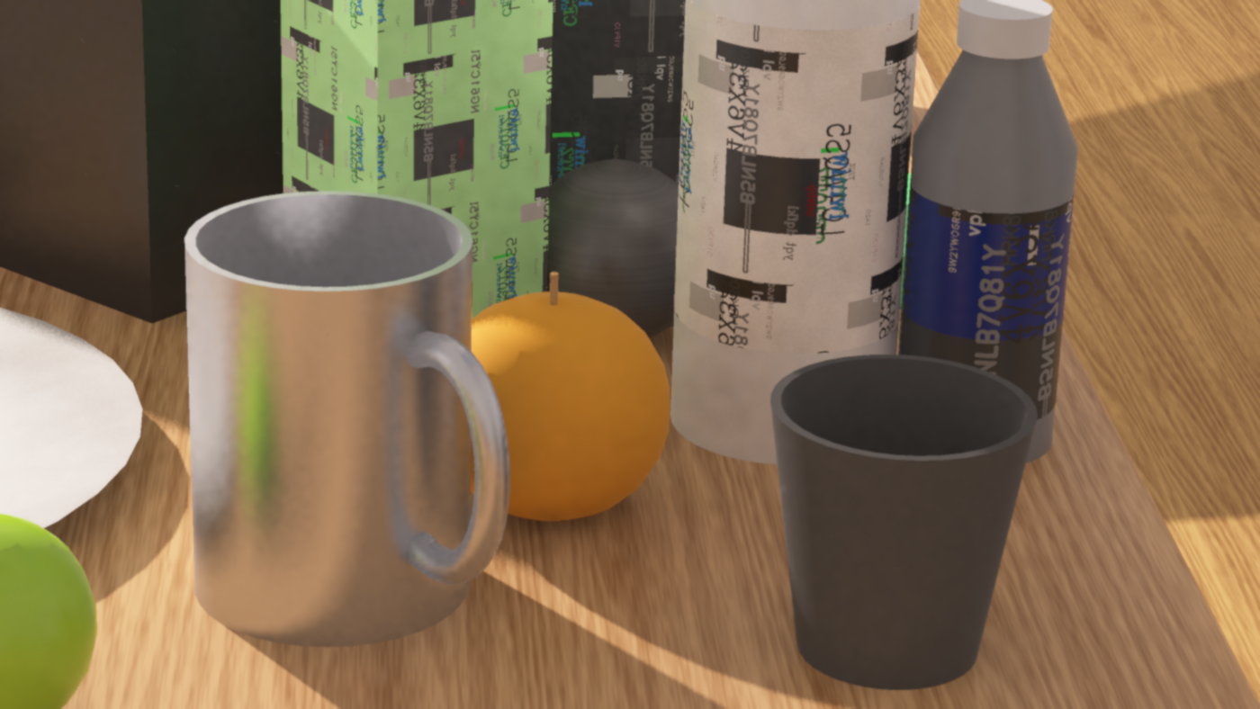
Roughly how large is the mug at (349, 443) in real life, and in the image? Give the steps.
Physical size ≈ 13.8 cm
Endpoints: (343, 191), (355, 645)
Size in the image = √((355 - 343)² + (645 - 191)²) = 454 px
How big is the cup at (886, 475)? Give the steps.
Physical size ≈ 9.9 cm
Endpoints: (835, 679), (916, 356)
Size in the image = √((916 - 835)² + (679 - 356)²) = 333 px
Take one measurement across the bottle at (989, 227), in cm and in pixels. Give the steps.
Physical size ≈ 5.3 cm
Endpoints: (908, 221), (1070, 234)
Size in the image = √((1070 - 908)² + (234 - 221)²) = 163 px
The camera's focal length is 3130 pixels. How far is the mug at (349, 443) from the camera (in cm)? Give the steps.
Distance = focal length · physical size / size in the image = 3130 · 13.8 / 454 = 95.1 cm
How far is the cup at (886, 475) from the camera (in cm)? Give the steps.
Distance = focal length · physical size / size in the image = 3130 · 9.9 / 333 = 93.1 cm
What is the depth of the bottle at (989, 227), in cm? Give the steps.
Distance = focal length · physical size / size in the image = 3130 · 5.3 / 163 = 101.8 cm
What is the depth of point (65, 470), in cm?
98.9
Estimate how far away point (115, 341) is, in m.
1.121
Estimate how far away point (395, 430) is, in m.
0.891
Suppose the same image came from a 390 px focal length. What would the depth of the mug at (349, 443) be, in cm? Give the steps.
Distance = focal length · physical size / size in the image = 390 · 13.8 / 454 = 11.9 cm
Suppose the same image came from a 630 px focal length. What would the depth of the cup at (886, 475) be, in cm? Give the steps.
Distance = focal length · physical size / size in the image = 630 · 9.9 / 333 = 18.7 cm
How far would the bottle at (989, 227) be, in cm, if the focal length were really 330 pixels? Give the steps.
Distance = focal length · physical size / size in the image = 330 · 5.3 / 163 = 10.7 cm
